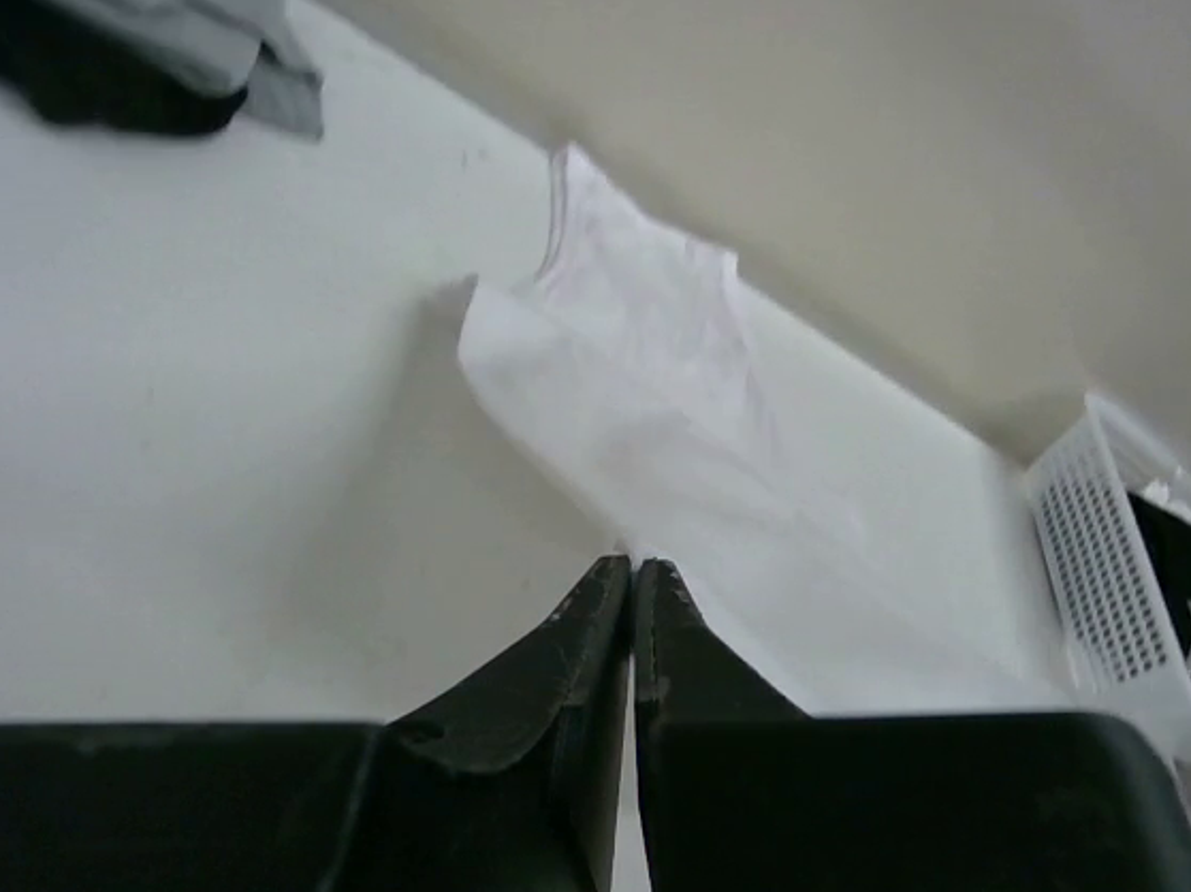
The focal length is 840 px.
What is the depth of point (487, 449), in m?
0.461
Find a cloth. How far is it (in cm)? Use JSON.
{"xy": [208, 20], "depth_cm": 42.6}
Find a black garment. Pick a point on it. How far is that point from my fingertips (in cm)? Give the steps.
Where the fingertips would meet: pixel (632, 578), depth ≈ 14.9 cm
Black garment: pixel (80, 77), depth ≈ 38.8 cm
Ahead = object depth − fingertip depth = 38.8 − 14.9 = 23.9 cm
Right of the fingertips ≈ -26.8 cm
Down from the fingertips ≈ -20.9 cm
Distance = √(ahead² + right² + down²) = √(23.9² + (-26.8)² + (-20.9)²) = 41.5 cm
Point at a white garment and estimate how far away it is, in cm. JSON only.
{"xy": [611, 365], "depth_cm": 55.5}
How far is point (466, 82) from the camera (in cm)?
60.3
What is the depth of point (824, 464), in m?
0.659
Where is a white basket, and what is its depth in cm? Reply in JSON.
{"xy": [1085, 521], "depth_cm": 78.0}
